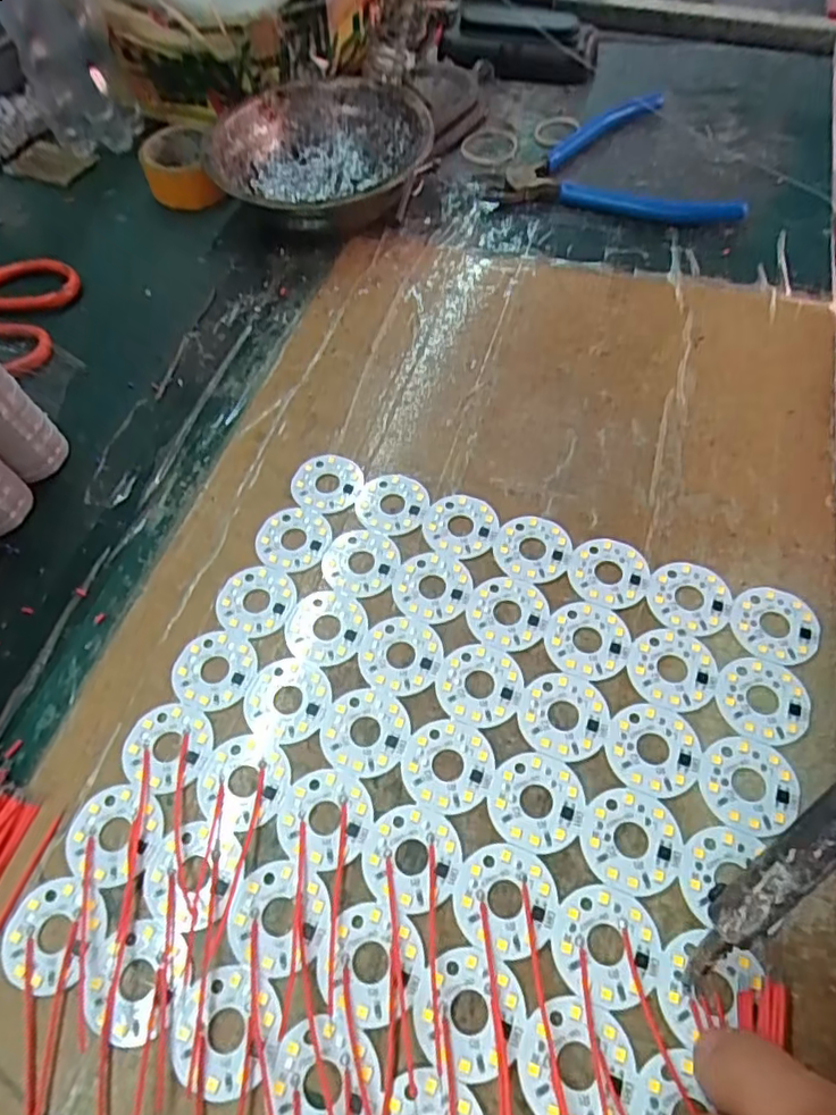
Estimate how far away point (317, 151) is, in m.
0.366
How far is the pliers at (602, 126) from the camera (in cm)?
39.9
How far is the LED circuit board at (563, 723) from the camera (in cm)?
23.0
